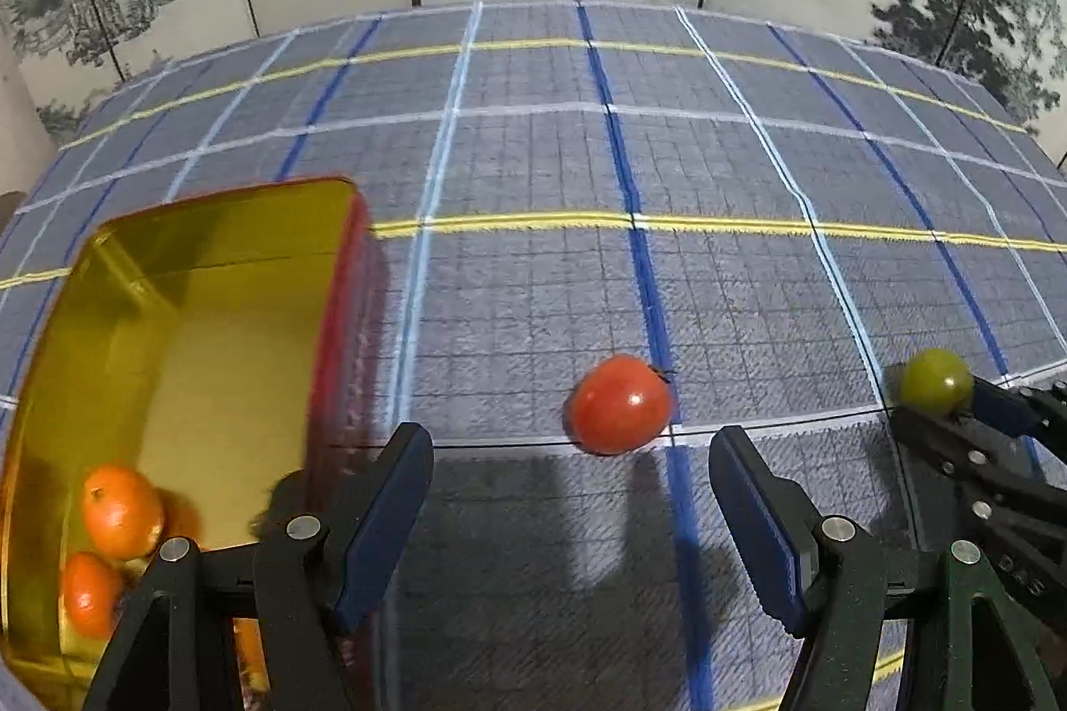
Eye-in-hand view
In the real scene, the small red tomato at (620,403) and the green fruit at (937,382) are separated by 5 inches, point to point.
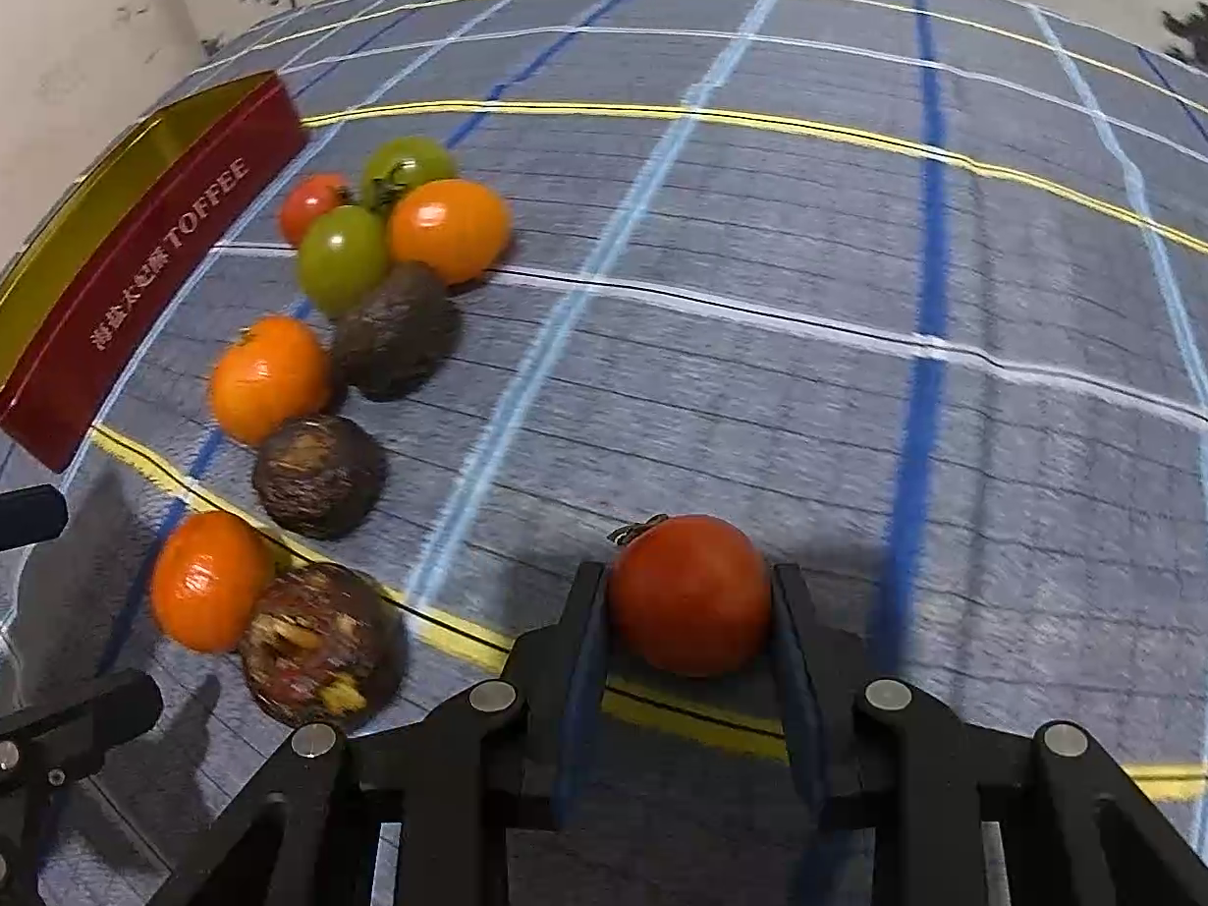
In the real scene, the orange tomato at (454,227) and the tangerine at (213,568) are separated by 5 inches, point to point.
